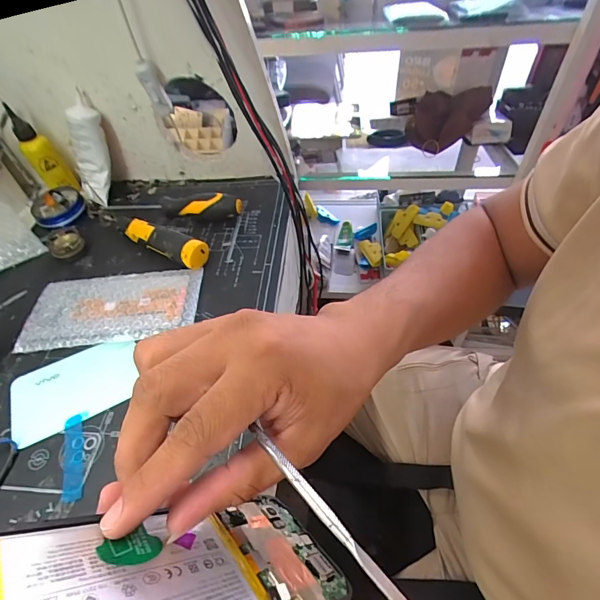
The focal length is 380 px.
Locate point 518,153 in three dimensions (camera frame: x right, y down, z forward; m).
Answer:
(0.475, -0.317, 0.823)

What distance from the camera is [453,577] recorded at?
16.08 inches

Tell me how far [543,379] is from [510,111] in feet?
2.712

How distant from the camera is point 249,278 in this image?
0.400m

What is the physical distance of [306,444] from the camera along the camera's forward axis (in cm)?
17.3

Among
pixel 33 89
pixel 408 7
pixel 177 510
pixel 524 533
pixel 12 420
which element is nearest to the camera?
pixel 177 510

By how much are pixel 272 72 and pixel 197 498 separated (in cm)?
120.0

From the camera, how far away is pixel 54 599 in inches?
4.62

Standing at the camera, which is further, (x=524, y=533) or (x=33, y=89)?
(x=33, y=89)

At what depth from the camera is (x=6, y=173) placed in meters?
0.478

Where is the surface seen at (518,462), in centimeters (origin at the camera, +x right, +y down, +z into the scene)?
(16.0, 11.9, 27.2)

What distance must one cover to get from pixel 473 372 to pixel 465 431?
15.5 cm

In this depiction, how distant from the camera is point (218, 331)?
0.569 ft

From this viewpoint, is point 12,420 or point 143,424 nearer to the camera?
point 143,424

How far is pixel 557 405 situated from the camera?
0.747 feet

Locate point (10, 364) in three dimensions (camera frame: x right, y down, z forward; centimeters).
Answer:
(-27.3, 6.1, 35.2)

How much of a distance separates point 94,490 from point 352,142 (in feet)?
2.681

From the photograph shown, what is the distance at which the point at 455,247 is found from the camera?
0.321 metres

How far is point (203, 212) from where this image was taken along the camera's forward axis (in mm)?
455

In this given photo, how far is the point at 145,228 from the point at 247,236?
0.374 ft

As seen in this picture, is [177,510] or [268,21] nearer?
[177,510]

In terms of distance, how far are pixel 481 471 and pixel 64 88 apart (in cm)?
58.6

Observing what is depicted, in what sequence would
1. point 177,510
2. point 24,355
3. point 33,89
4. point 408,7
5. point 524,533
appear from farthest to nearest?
point 408,7, point 33,89, point 24,355, point 524,533, point 177,510
